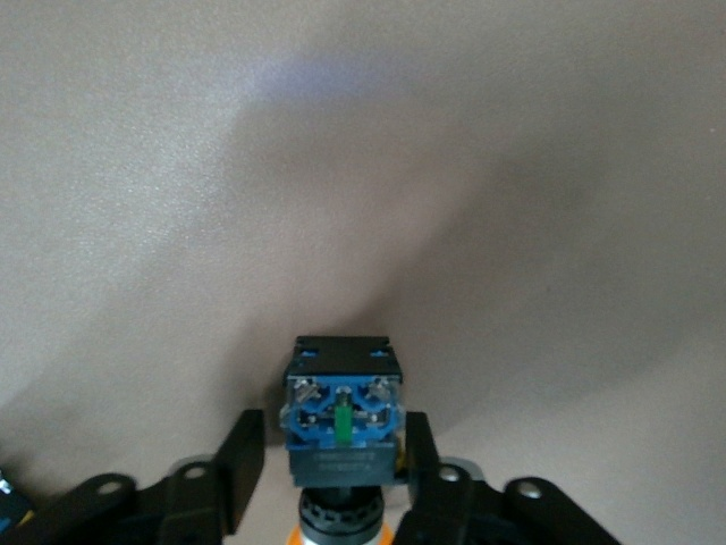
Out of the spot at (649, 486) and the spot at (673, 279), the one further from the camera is the spot at (649, 486).
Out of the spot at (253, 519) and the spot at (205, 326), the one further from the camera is the spot at (253, 519).
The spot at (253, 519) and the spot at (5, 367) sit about 4.1 inches from each other.
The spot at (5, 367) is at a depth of 5.8 inches.
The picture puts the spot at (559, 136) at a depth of 5.4 inches.
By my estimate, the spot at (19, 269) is 5.5 inches from the camera.
